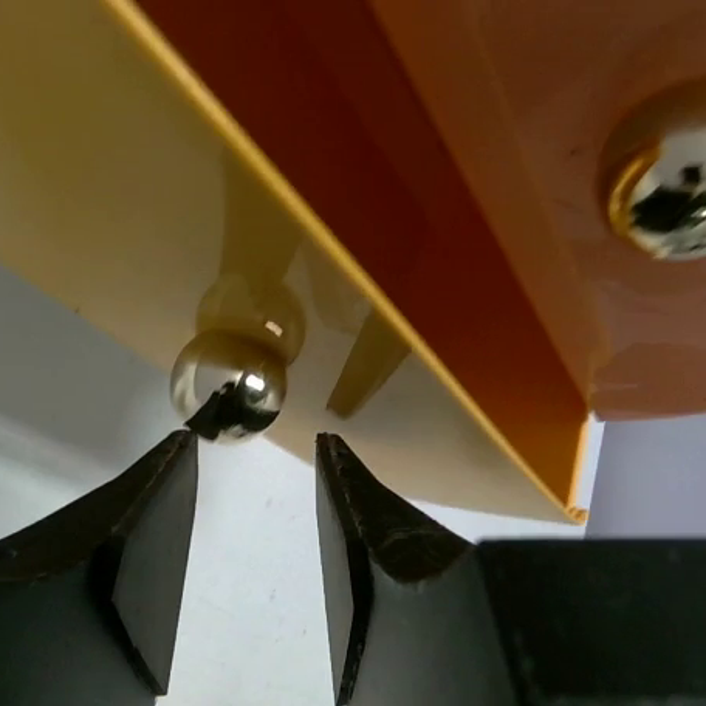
**How far are the pincers' tips from the shiny knob @ 228,378?**
The gap between the jaw tips and the shiny knob @ 228,378 is about 1.6 in.

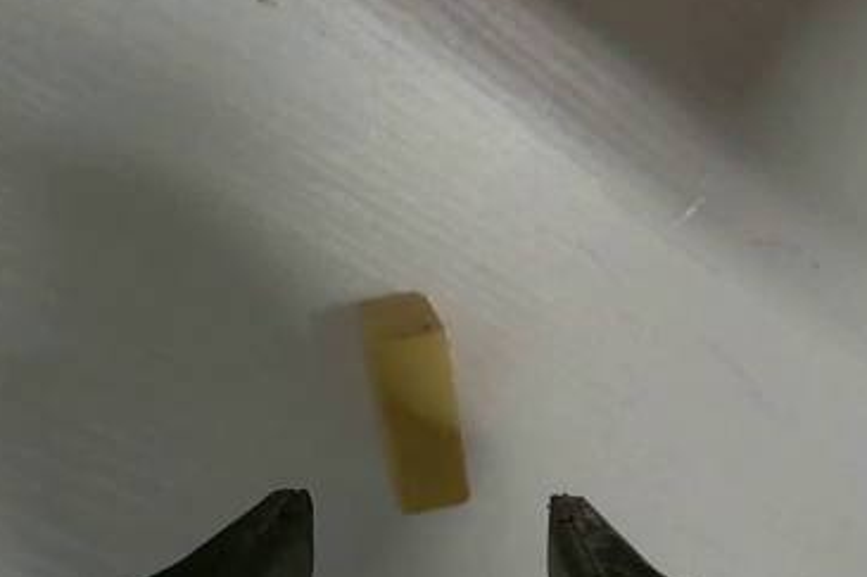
**How far are the pincers' tips from the tan eraser @ 407,343?**
The gap between the jaw tips and the tan eraser @ 407,343 is about 1.1 in.

